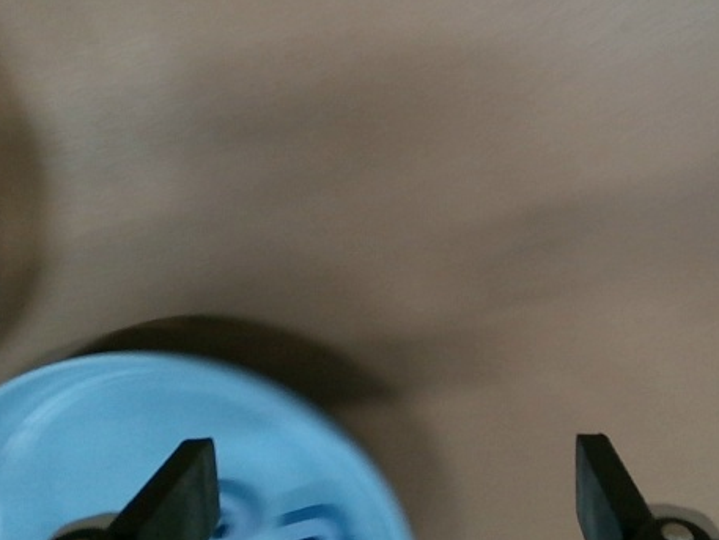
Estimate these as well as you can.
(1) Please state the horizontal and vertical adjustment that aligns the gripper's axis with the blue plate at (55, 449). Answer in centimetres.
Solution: To center the blue plate at (55, 449) on the tool axis, the gripper moves 14.1 centimetres left and 3.9 centimetres down.
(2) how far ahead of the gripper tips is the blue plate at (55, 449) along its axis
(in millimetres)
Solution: That'd be 74 millimetres.
